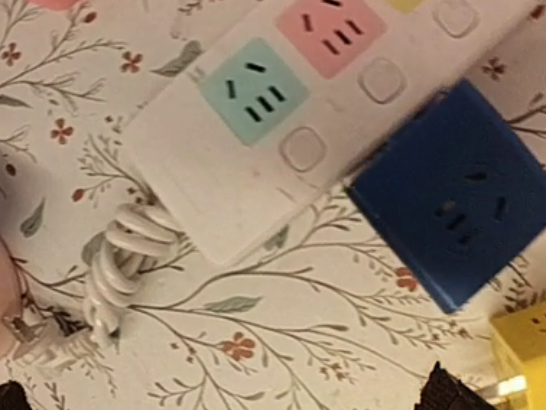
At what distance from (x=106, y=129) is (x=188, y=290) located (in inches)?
3.65

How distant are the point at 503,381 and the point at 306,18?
180mm

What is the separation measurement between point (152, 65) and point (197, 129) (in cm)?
5.9

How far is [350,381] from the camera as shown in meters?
0.227

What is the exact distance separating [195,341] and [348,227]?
0.094 metres

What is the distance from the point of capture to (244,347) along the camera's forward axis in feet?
0.771

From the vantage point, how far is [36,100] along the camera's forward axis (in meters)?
0.249

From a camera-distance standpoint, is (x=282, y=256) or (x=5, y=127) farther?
(x=5, y=127)

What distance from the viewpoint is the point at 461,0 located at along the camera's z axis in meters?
0.179

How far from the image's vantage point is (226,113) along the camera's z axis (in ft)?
0.651

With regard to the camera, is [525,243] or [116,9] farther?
[116,9]

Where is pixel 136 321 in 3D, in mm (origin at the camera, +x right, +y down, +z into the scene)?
(-70, 61, 244)

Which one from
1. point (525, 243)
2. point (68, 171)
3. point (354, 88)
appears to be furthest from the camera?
point (68, 171)

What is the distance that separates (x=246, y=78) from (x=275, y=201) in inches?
2.02

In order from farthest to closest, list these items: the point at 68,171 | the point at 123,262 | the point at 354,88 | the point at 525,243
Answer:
the point at 68,171
the point at 123,262
the point at 354,88
the point at 525,243

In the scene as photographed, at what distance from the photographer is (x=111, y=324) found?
0.224m

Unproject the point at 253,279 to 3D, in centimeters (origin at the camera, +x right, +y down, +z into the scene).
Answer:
(-0.9, 3.5, 23.2)

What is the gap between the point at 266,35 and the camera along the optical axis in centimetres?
19.4

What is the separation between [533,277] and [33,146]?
26.7 cm

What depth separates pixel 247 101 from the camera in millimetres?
197

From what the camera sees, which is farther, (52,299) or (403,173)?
(52,299)

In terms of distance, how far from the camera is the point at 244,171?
0.650ft

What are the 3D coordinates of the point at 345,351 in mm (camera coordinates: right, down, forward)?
(35, 69, 226)
